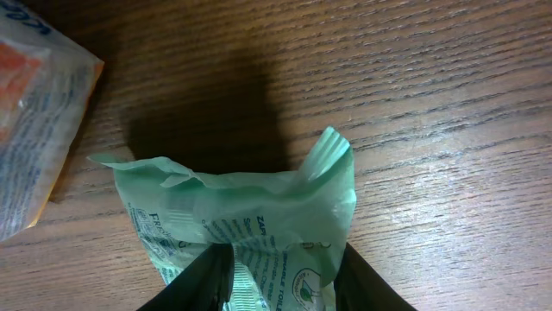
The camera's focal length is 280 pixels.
To aim the TCP right at the green sachet, is that up or down in the image?
up
Camera view: the packet at column 50, row 70 left or right of the gripper?
left
Work out how far left or right the green sachet is from the claw.
right by 0.002 metres
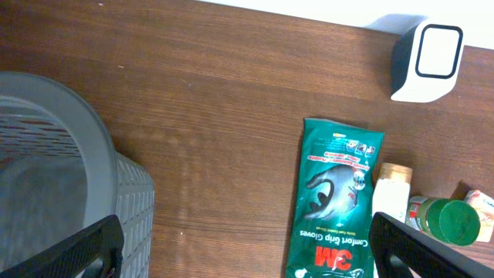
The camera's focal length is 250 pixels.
To aim the TCP right at the packet at column 329, row 253, is that up or down in the image?
down
Camera view: the basket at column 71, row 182 left or right of the gripper?
left
Work out how far left or right the packet at column 329, row 253 is from the claw.
right by 0.133 metres
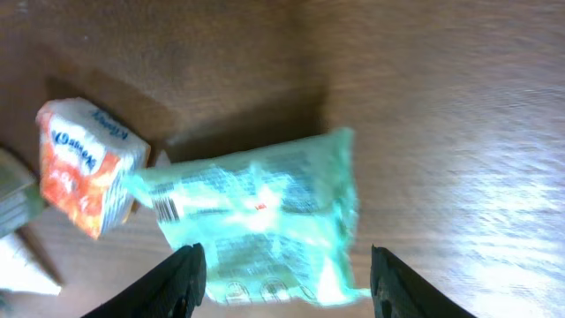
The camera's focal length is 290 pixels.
To aim the TCP right at the packet at column 93, row 150, is that up or down in the image?
up
Camera view: the packet at column 93, row 150 left or right of the gripper?
left
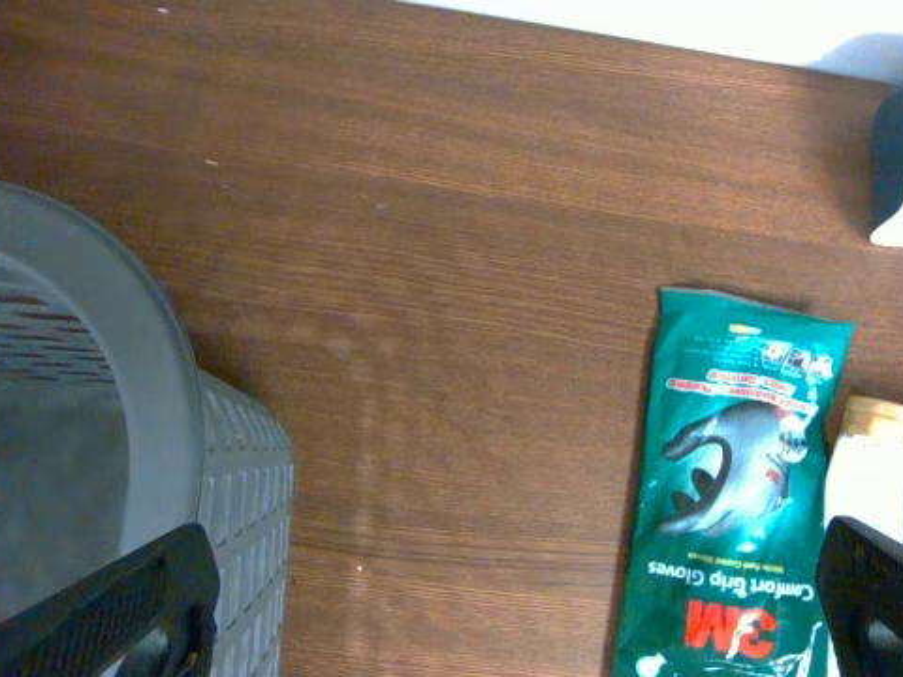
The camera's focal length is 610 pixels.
To aim the TCP right at the packet at column 721, row 617, is that up or down in the image?
down
Camera view: the packet at column 721, row 617 left or right of the gripper?
right
